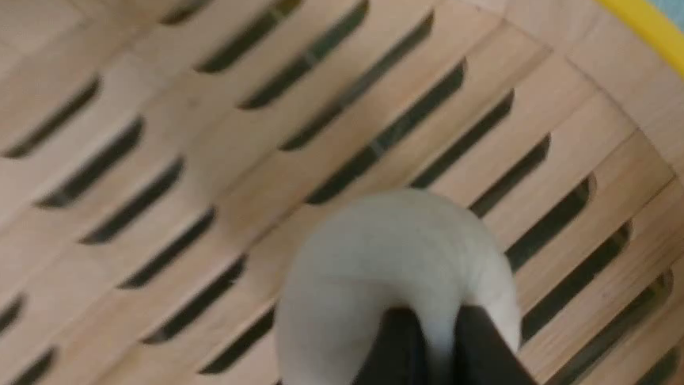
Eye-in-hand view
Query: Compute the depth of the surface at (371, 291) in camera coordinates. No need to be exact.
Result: about 5 inches
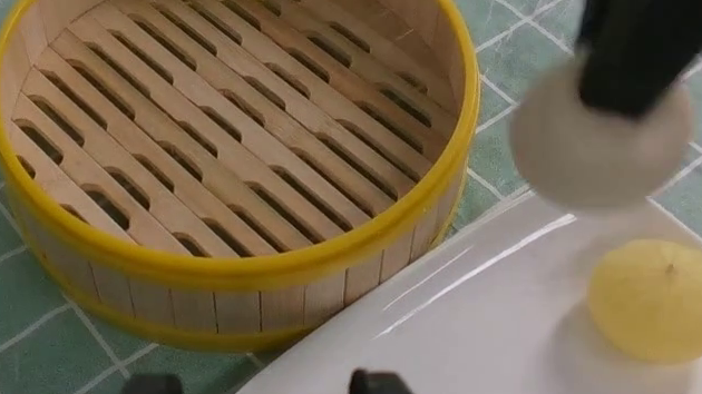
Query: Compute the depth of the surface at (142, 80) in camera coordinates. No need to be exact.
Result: about 19 inches
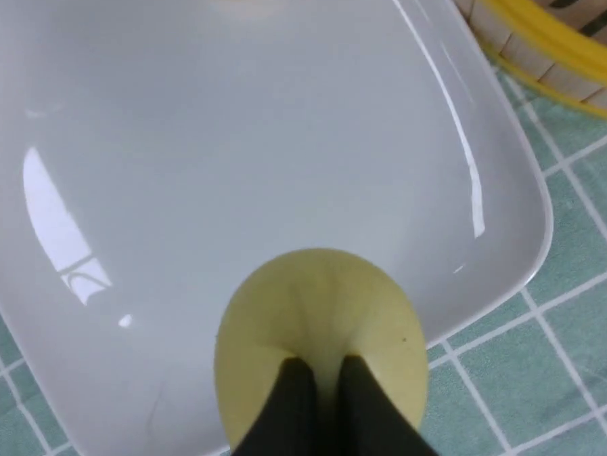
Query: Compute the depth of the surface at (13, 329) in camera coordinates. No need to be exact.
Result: about 11 inches
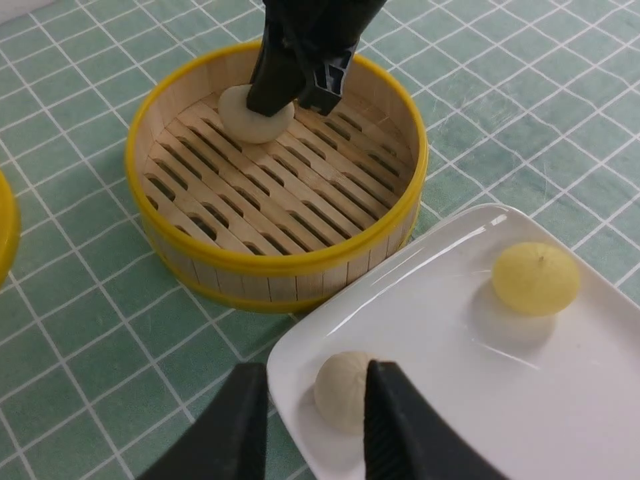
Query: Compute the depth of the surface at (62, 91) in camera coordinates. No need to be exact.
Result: about 22 inches
